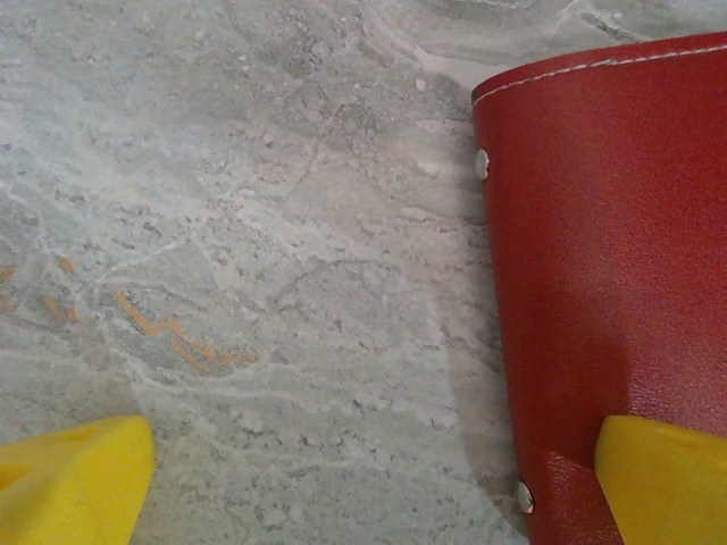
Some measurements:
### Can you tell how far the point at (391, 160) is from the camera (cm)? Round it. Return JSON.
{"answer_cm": 10}

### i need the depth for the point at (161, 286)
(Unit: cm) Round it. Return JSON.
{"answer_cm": 10}

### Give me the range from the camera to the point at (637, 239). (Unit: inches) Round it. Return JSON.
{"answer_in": 3}

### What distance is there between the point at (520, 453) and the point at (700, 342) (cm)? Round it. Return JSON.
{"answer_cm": 4}

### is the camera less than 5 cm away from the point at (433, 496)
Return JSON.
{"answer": false}

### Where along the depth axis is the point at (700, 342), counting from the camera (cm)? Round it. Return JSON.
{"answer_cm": 9}

